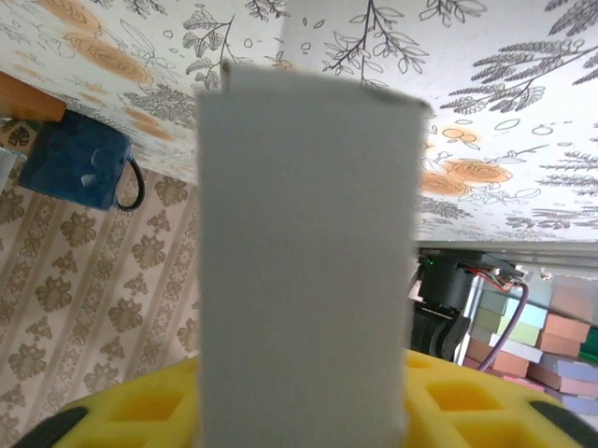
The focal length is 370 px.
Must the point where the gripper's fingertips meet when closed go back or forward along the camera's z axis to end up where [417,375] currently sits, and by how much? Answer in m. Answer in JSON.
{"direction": "back", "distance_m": 0.021}

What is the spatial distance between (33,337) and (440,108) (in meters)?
0.849

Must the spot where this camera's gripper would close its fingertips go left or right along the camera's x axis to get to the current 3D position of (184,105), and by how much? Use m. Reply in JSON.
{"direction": "left", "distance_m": 0.075}

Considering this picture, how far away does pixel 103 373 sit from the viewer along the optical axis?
2.365 ft

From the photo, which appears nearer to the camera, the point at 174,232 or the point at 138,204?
the point at 138,204

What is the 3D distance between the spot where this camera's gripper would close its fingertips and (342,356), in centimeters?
4.0

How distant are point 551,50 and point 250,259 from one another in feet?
0.303

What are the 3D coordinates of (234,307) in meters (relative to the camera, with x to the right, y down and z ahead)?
(-0.010, 0.012, 0.053)

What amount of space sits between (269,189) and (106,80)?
23.2cm

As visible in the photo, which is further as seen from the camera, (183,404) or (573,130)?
(573,130)

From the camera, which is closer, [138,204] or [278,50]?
[278,50]

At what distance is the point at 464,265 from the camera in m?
0.464

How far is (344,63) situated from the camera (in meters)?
0.124

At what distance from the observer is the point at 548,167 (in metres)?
0.151

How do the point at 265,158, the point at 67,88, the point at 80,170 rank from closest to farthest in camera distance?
the point at 265,158 < the point at 67,88 < the point at 80,170

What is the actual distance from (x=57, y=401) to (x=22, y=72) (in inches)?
27.03

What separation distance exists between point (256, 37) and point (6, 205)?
2.631ft

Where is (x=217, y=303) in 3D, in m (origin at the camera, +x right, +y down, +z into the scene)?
(-0.012, 0.012, 0.053)

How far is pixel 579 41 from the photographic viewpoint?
8.4 cm

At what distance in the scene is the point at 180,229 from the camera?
2.479 feet

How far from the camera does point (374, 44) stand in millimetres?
110

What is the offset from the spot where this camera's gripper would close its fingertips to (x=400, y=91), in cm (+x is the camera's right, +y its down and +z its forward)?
(3.5, -8.3, 3.8)

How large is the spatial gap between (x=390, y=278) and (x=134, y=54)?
17.8cm

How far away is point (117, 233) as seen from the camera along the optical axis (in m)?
0.734

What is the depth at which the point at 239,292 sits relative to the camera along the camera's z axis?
53mm

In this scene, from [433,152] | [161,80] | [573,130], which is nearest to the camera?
[573,130]

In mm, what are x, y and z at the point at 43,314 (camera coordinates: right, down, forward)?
(-506, 177, 706)
